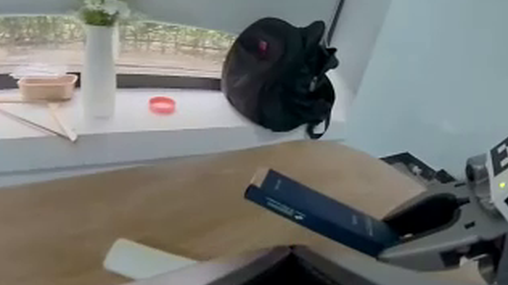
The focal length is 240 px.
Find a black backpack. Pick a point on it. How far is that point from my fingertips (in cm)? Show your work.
Where the fingertips would meet: at (303, 241), depth ≈ 11.0 cm
Black backpack: at (278, 76), depth ≈ 68.5 cm
Ahead = object depth - fingertip depth = 68.5 - 11.0 = 57.5 cm
Right of the fingertips ≈ -3.1 cm
Down from the fingertips ≈ -20.7 cm
Straight-line distance = √(ahead² + right² + down²) = √(57.5² + (-3.1)² + (-20.7)²) = 61.2 cm
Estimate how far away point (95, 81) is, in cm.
51.5
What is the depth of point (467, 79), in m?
1.439
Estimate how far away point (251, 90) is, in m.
0.711
